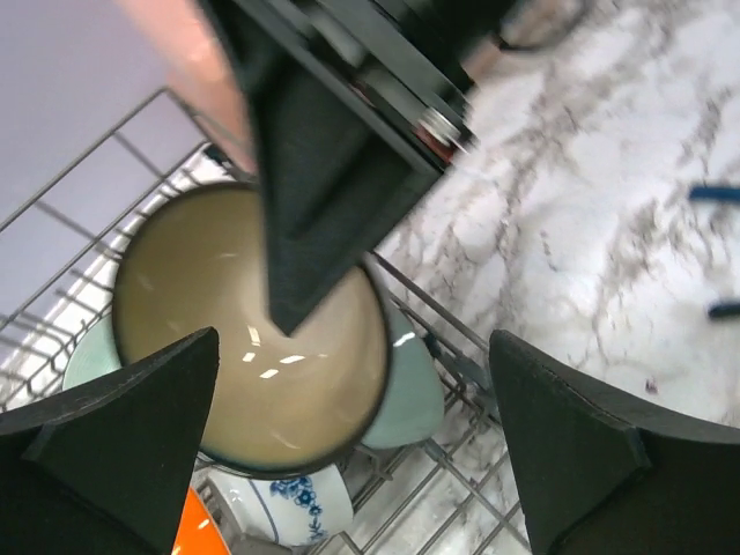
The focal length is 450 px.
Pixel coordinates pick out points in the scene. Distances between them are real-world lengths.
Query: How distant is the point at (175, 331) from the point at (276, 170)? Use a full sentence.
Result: The actual distance between the point at (276, 170) and the point at (175, 331) is close to 97 mm.
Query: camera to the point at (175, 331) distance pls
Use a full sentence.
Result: From the lens, the point at (175, 331) is about 201 mm away.
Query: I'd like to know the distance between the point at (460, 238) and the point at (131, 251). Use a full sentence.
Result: The Euclidean distance from the point at (460, 238) to the point at (131, 251) measures 317 mm.
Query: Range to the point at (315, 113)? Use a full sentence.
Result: Seen from the camera, the point at (315, 113) lies at a depth of 142 mm.
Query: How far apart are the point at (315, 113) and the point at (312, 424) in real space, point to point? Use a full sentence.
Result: As the crow flies, the point at (315, 113) to the point at (312, 424) is 125 mm.
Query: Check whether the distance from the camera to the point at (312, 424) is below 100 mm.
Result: No
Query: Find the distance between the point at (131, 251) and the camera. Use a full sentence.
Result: By my estimate, the point at (131, 251) is 183 mm from the camera.
